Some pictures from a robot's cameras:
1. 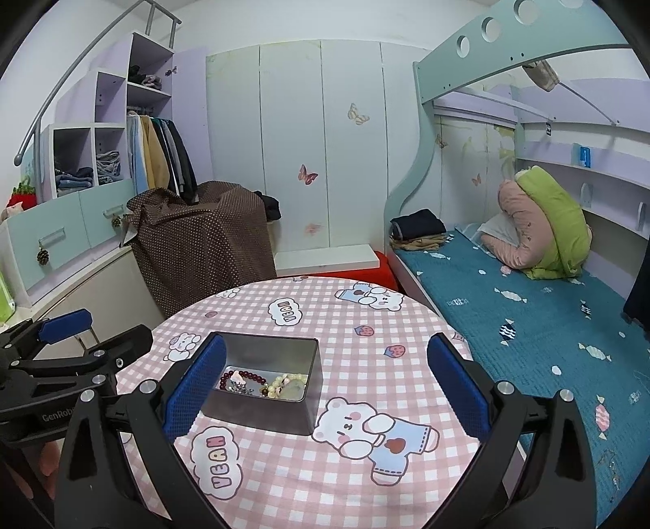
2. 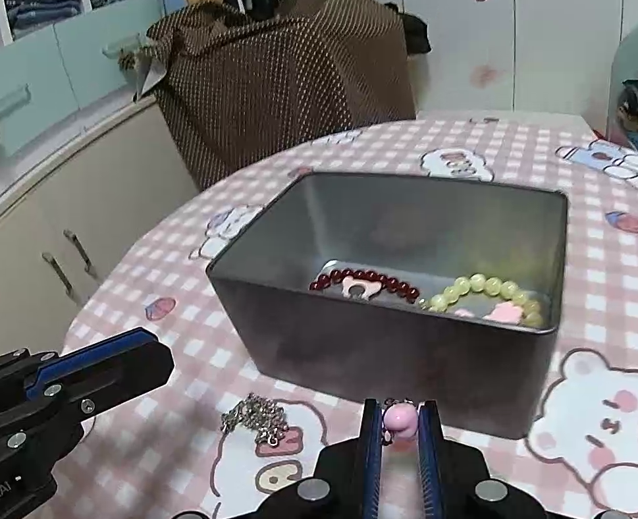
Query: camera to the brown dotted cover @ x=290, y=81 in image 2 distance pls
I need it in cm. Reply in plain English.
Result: The distance between the lens and the brown dotted cover @ x=290, y=81 in image 2 is 78.6 centimeters.
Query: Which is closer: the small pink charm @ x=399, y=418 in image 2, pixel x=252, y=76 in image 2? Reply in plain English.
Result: Depth-wise, of the small pink charm @ x=399, y=418 in image 2 and pixel x=252, y=76 in image 2, the nearer is the small pink charm @ x=399, y=418 in image 2.
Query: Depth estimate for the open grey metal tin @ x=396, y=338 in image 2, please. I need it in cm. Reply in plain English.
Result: The distance between the camera and the open grey metal tin @ x=396, y=338 in image 2 comes out to 13.5 centimeters.
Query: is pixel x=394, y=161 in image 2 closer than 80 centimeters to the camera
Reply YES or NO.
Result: YES.
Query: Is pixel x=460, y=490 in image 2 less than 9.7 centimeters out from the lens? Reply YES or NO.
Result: YES.
